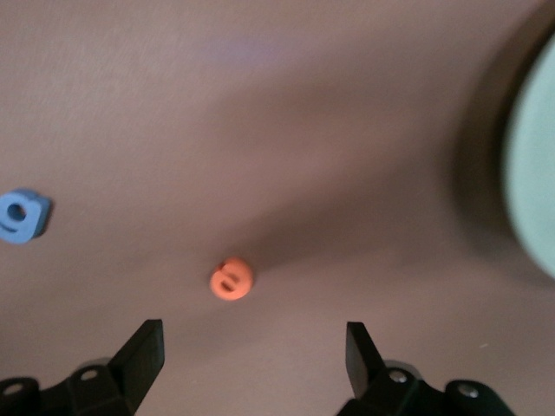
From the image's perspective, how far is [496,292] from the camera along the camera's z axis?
0.234 metres

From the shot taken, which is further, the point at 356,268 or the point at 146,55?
the point at 356,268

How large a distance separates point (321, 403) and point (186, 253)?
0.166m

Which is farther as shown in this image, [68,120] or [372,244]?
[372,244]

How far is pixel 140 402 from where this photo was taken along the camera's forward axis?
5.01 inches

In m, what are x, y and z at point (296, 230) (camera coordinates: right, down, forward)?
(0.010, 0.014, 0.212)

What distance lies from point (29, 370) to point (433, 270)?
0.298m

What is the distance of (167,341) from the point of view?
23.9 centimetres

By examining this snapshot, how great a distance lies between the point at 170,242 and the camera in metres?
0.212

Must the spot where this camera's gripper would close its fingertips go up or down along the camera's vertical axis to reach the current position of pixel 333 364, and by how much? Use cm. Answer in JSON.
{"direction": "down", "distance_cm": 5.7}

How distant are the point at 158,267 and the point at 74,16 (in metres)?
0.146

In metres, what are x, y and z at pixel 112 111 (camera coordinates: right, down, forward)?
(-0.092, -0.054, 0.183)

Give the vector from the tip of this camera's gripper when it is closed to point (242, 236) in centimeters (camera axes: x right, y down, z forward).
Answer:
(-1.3, -4.3, 4.8)

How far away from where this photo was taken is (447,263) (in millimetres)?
224

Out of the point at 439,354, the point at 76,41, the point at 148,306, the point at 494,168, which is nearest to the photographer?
the point at 76,41

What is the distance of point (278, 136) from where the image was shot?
0.627 ft

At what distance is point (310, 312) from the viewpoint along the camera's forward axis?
234 millimetres

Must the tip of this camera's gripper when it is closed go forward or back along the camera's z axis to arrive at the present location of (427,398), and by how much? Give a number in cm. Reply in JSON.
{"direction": "back", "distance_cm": 6.1}

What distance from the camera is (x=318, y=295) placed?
230 millimetres

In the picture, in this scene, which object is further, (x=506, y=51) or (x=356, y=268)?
(x=356, y=268)

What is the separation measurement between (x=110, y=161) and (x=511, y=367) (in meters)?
0.325

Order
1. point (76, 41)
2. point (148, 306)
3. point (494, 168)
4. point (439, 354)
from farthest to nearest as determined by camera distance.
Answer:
1. point (439, 354)
2. point (148, 306)
3. point (494, 168)
4. point (76, 41)

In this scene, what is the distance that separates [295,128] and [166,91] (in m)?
0.073

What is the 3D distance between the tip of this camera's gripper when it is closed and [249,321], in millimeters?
75

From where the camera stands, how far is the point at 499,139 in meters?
0.194

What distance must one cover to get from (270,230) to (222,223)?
0.030 m

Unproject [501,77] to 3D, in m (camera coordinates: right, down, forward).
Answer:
(0.122, -0.073, 0.183)
